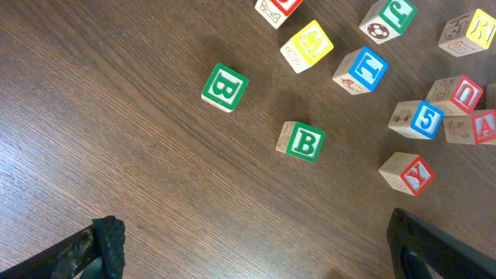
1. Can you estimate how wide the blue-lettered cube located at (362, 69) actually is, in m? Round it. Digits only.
0.04
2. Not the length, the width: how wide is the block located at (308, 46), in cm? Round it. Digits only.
4
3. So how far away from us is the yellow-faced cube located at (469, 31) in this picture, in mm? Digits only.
243
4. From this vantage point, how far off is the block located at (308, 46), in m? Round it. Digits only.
0.22
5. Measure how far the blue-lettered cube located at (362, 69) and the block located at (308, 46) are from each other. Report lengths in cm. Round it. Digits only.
5
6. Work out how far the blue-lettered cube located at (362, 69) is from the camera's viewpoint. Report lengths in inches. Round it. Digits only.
9
